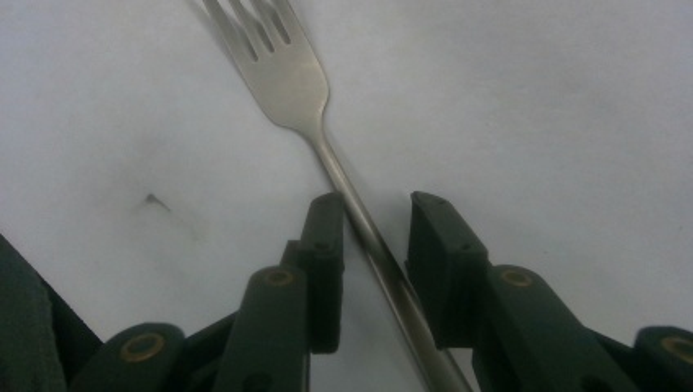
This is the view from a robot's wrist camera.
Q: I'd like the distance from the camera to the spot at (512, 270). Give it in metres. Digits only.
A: 0.071
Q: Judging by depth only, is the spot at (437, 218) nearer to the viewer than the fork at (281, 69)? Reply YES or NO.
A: YES
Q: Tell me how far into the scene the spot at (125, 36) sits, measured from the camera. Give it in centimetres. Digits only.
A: 11.8
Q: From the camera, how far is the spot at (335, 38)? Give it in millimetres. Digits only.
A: 115
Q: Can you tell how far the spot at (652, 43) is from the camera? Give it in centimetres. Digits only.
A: 11.2
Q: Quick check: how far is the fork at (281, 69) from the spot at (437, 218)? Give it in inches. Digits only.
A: 2.8
